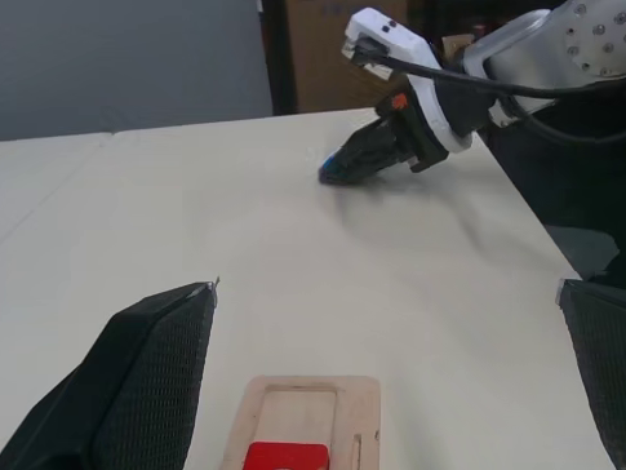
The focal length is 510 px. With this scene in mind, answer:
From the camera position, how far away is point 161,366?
0.254 ft

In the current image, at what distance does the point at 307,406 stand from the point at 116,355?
0.160m

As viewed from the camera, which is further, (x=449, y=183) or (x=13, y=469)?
(x=449, y=183)

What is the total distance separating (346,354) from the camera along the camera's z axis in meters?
0.261

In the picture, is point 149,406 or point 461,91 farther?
point 461,91

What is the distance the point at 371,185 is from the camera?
43.2 cm

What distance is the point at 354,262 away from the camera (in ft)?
1.103

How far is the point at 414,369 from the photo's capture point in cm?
24.5

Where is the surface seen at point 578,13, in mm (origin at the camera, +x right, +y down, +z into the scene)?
(154, -129, 287)

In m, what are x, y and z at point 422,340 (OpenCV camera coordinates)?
(0.058, 0.055, 0.262)

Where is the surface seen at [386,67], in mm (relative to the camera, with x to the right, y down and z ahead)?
(48, -110, 334)

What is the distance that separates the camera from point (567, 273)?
0.996ft

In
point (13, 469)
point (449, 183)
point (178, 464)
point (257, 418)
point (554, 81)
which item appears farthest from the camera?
point (449, 183)

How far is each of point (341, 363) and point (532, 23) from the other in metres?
0.239

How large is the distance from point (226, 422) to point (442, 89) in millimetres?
256

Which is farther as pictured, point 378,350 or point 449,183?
point 449,183

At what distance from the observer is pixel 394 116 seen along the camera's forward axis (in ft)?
1.229

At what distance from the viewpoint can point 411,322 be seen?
276 mm

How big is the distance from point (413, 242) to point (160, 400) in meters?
0.289

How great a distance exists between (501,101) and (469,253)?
0.102m

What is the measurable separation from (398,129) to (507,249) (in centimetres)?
11.9

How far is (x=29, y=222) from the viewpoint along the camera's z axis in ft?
1.468

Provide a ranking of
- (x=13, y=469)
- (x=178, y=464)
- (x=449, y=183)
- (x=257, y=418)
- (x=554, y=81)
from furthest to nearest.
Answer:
(x=449, y=183) > (x=554, y=81) > (x=257, y=418) > (x=178, y=464) > (x=13, y=469)
